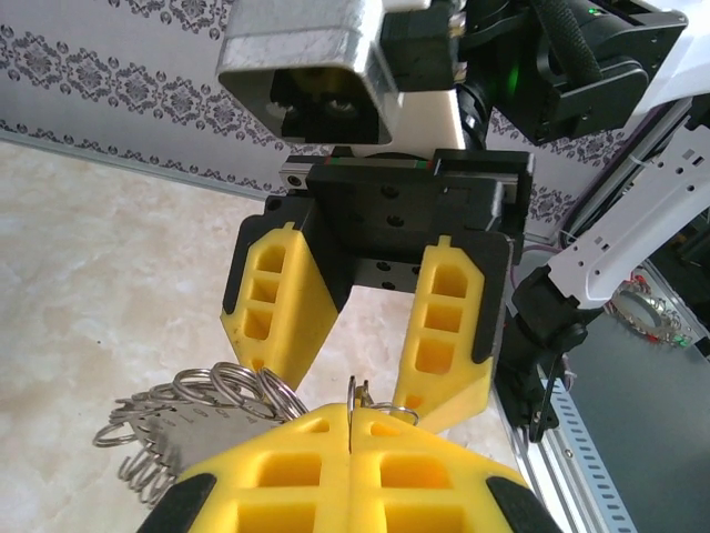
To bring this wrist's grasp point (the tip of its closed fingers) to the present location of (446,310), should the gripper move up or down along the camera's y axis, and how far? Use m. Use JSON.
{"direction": "up", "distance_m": 0.022}

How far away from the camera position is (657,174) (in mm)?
408

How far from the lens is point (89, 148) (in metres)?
0.66

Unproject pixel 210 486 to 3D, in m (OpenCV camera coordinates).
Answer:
(-0.019, 0.031, 0.061)

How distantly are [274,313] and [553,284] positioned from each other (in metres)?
0.43

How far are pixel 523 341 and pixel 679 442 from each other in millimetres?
294

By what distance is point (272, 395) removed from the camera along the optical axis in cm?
10.1

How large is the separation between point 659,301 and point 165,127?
0.95 m

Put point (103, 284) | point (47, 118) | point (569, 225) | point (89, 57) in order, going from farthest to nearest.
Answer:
point (569, 225), point (47, 118), point (89, 57), point (103, 284)

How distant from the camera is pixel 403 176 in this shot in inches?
6.08

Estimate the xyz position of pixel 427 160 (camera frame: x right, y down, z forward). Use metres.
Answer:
(0.029, -0.040, 0.158)

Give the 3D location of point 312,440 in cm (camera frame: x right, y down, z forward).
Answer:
(-0.6, 2.9, 7.5)

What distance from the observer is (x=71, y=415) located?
0.36m

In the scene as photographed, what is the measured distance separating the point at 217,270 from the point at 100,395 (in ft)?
0.63

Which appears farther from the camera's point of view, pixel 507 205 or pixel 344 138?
pixel 507 205

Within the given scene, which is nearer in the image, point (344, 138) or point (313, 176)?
point (344, 138)

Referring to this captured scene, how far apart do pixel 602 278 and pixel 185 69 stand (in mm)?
583

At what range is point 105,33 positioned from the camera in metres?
0.55

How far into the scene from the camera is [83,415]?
361mm

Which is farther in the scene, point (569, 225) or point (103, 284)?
point (569, 225)

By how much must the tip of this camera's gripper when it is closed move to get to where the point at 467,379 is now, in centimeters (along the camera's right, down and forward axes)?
(3.4, -0.3, 3.1)

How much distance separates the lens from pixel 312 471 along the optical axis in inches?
2.83

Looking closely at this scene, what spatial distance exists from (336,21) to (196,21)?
0.56 m

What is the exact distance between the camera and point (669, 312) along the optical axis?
2.724 ft

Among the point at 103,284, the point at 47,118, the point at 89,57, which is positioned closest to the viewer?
the point at 103,284

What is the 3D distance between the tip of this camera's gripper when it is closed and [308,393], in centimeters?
37.1

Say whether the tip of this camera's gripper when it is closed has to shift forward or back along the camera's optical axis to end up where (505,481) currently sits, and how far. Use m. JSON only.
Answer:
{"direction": "back", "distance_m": 0.031}
